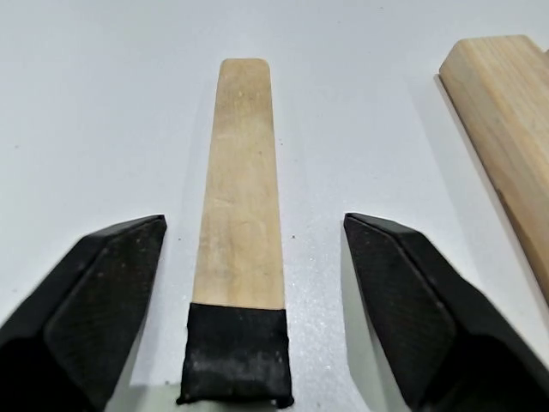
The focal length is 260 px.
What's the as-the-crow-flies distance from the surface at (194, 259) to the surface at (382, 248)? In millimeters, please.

68 mm

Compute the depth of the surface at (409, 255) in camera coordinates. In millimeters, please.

62 mm

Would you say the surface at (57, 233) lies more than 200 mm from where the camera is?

no

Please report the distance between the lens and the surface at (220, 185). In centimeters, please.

9.6 cm

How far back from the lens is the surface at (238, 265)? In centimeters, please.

8.0 cm

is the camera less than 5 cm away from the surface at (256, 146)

no

